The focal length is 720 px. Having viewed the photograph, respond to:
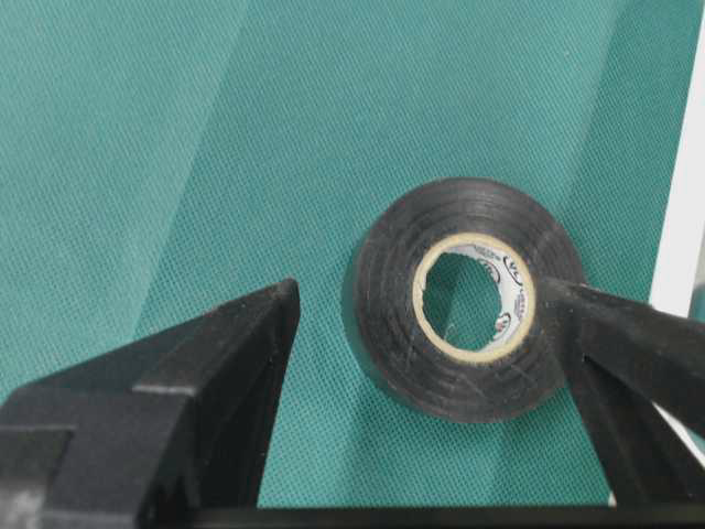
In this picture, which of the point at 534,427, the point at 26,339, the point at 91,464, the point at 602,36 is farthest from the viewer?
the point at 602,36

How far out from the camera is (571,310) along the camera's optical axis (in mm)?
135

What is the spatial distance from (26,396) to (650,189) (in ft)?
0.707

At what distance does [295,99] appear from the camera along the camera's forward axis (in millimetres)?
223

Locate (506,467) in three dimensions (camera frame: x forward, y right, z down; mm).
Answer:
(217, 48, 59)

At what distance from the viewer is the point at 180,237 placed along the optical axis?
8.26 inches

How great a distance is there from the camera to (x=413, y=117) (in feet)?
0.752

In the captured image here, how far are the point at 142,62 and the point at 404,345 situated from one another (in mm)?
115

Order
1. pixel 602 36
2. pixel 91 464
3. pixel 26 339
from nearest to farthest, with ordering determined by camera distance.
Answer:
pixel 91 464 → pixel 26 339 → pixel 602 36

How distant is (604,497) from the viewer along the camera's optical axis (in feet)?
0.724

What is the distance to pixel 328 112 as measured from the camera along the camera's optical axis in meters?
0.224

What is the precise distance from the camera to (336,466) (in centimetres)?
20.8

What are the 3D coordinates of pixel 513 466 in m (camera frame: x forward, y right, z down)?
(0.218, 0.051, 0.058)

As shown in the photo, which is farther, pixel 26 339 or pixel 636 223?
pixel 636 223

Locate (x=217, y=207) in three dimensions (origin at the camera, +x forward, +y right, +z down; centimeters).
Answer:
(21.3, -3.9, -2.0)

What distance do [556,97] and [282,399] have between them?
134 millimetres

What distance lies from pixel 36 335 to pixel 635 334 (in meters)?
0.158

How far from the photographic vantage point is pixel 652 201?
0.240m

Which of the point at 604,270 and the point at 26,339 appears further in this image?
the point at 604,270

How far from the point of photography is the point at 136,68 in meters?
0.215

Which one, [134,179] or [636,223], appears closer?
[134,179]

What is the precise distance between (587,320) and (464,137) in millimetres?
117

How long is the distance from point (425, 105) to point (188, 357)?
0.516 feet
